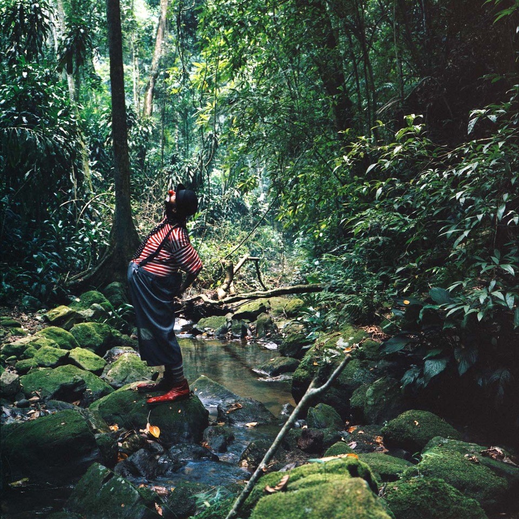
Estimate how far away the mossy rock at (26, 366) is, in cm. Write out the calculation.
Edges: (15, 370), (35, 361)
Real size ≈ 26.1 cm
Size in pixels = sqrt((35 - 15)^2 + (370 - 361)^2) = 22 px
Focal length ≈ 440 px
Depth = focal length * real size / size in pixels = 440 * 26.1 / 22 = 522.0 cm
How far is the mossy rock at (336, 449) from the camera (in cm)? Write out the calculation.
Edges: (323, 456), (353, 450)
Real size ≈ 24.6 cm
Size in pixels = sqrt((353 - 323)^2 + (456 - 450)^2) = 31 px
Depth = focal length * real size / size in pixels = 440 * 24.6 / 31 = 349.2 cm
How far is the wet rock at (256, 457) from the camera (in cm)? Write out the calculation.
Edges: (266, 440), (248, 470)
Real size ≈ 32.4 cm
Size in pixels = sqrt((266 - 248)^2 + (470 - 440)^2) = 35 px
Depth = focal length * real size / size in pixels = 440 * 32.4 / 35 = 407.3 cm
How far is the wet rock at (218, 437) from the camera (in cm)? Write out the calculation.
Edges: (202, 438), (234, 438)
Real size ≈ 31.4 cm
Size in pixels = 234 - 202 = 32 px
Depth = focal length * real size / size in pixels = 440 * 31.4 / 32 = 431.8 cm
